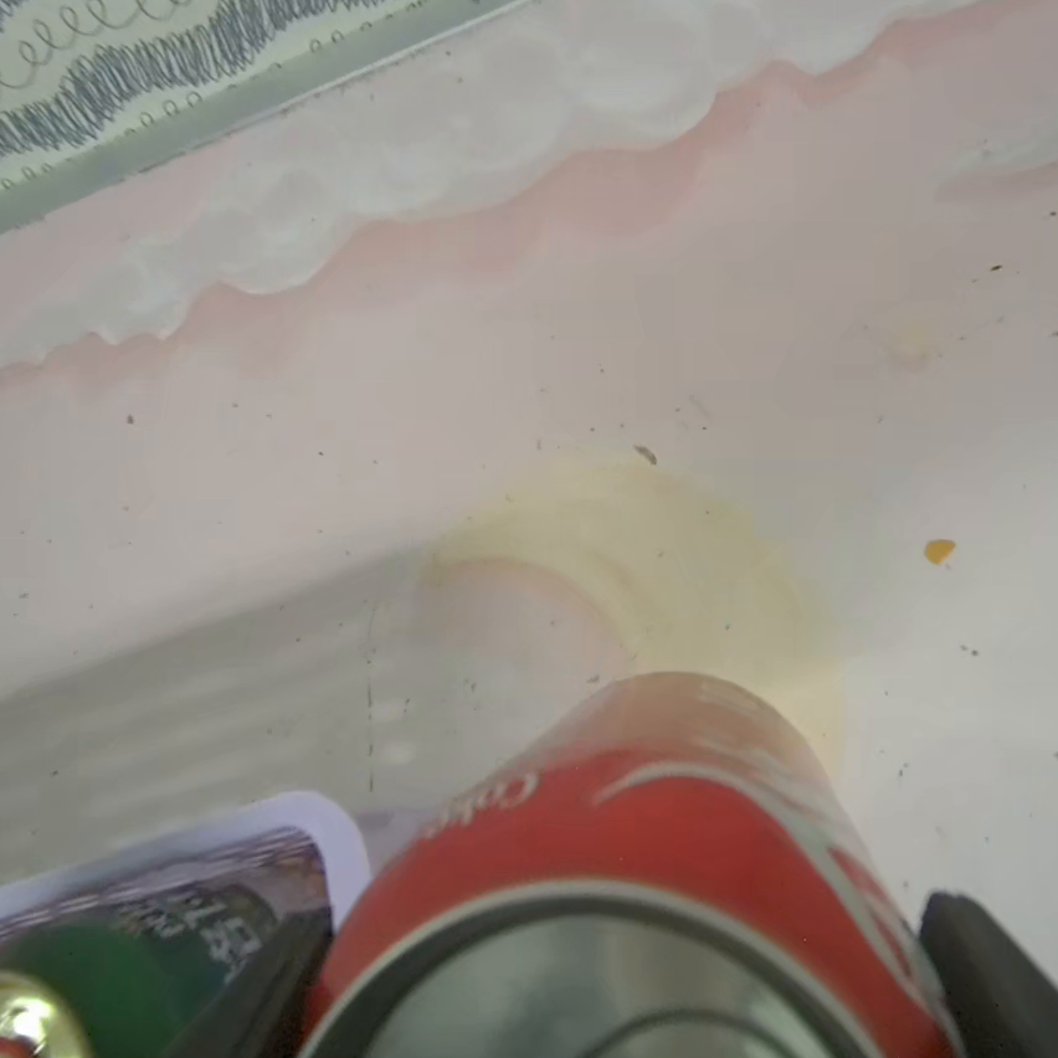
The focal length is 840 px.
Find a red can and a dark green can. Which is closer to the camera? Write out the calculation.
Red can: pixel (555, 1030), depth ≈ 6.5 cm
Dark green can: pixel (133, 963), depth ≈ 16.8 cm
Compare the depths: 6.5 < 16.8
Closer: red can
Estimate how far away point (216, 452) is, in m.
0.322
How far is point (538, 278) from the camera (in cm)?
30.6
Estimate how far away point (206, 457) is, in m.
0.322
